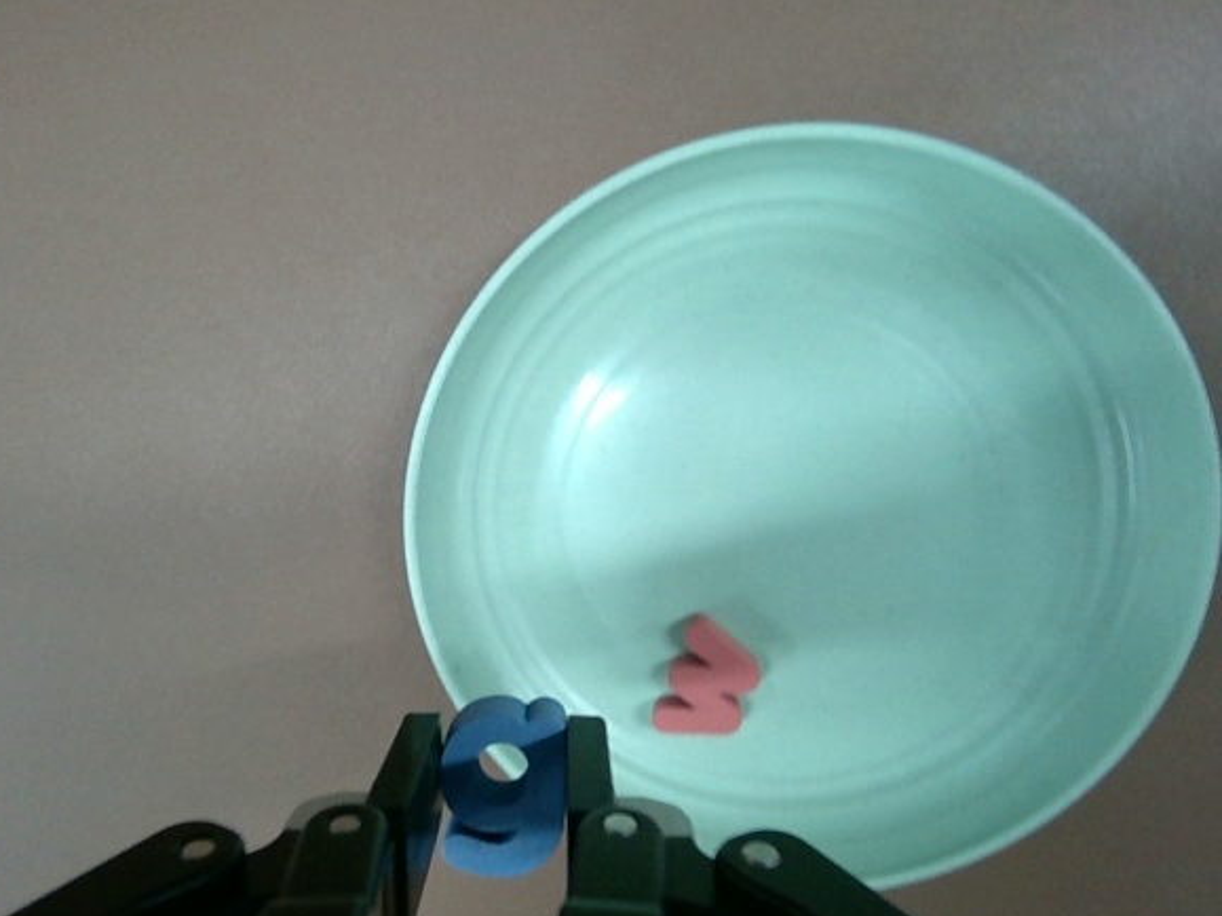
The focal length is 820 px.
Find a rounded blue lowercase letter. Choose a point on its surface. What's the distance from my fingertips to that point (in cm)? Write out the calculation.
Where the fingertips would meet: pixel (501, 787), depth ≈ 16.4 cm
Rounded blue lowercase letter: pixel (501, 788), depth ≈ 14.7 cm
Ahead = object depth − fingertip depth = 14.7 − 16.4 = -1.7 cm
Right of the fingertips ≈ 0.1 cm
Down from the fingertips ≈ -0.6 cm
Straight-line distance = √(ahead² + right² + down²) = √((-1.7)² + 0.1² + (-0.6)²) = 1.8 cm
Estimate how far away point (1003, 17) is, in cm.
20.2
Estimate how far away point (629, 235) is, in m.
0.211
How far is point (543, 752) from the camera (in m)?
0.144
